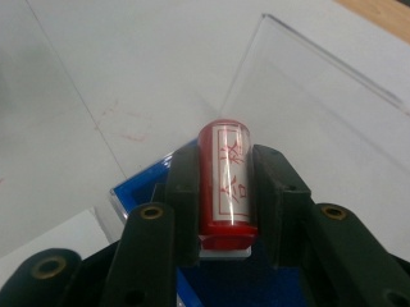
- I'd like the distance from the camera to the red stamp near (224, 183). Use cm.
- Roughly 9.1 centimetres.
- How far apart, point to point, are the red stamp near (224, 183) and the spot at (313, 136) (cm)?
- Roughly 15.2 centimetres.
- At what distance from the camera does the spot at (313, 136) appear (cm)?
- Roughly 21.9 centimetres.
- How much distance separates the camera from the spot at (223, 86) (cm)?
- Roughly 24.9 centimetres.
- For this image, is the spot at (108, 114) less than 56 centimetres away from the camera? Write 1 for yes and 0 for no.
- 1
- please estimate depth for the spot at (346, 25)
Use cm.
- Roughly 30.0 centimetres.
